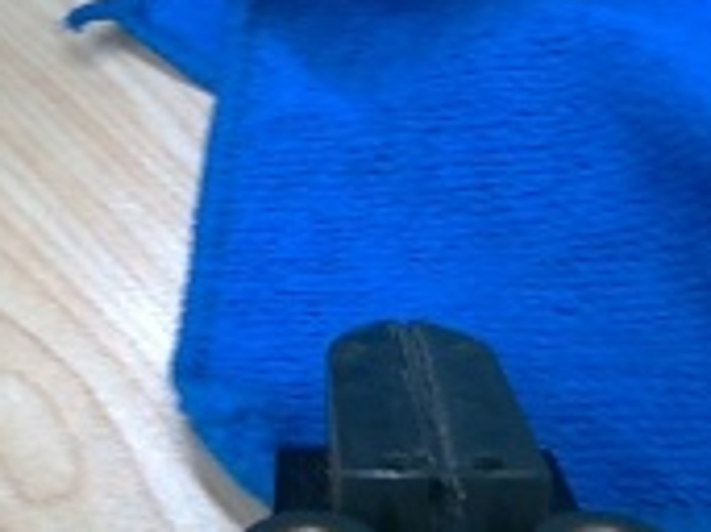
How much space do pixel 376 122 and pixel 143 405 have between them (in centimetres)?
5.9

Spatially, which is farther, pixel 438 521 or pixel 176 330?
pixel 176 330

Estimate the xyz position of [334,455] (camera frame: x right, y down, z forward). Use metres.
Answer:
(-0.002, 0.017, 0.079)

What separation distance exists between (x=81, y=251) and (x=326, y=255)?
4.0cm

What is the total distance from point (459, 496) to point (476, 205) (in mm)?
73

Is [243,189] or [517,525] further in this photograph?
[243,189]

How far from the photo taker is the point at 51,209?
0.149 meters

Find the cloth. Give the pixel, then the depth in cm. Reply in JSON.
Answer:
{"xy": [692, 155], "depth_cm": 13.2}

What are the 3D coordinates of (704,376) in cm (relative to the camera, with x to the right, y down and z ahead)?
(4.7, 1.5, 12.2)

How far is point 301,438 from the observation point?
10.3 centimetres

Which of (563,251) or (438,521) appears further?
(563,251)

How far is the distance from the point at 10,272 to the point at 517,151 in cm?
8.2

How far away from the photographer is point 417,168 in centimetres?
14.4

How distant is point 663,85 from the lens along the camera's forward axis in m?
0.138

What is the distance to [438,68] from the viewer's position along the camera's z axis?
0.498 feet

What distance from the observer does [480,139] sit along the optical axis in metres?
0.144

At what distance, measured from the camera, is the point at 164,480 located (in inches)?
4.77

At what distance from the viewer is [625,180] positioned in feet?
0.446
